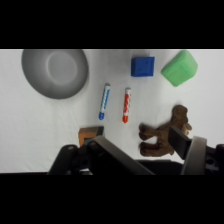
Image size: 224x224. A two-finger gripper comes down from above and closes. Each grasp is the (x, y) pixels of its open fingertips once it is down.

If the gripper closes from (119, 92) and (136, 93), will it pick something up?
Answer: No

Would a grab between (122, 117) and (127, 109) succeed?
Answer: No

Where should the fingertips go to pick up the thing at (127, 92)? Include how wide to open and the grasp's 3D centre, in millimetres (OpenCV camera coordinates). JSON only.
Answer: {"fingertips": [[118, 108], [134, 109]], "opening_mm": 61, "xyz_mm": [51, -16, 445]}

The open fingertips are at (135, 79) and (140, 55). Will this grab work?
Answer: Yes

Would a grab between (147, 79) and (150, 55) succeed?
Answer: Yes

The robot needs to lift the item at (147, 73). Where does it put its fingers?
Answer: [[127, 65], [154, 69]]

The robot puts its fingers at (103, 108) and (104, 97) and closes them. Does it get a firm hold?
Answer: No

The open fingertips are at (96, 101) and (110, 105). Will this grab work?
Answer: Yes

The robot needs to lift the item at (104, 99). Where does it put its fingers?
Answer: [[98, 101], [109, 104]]

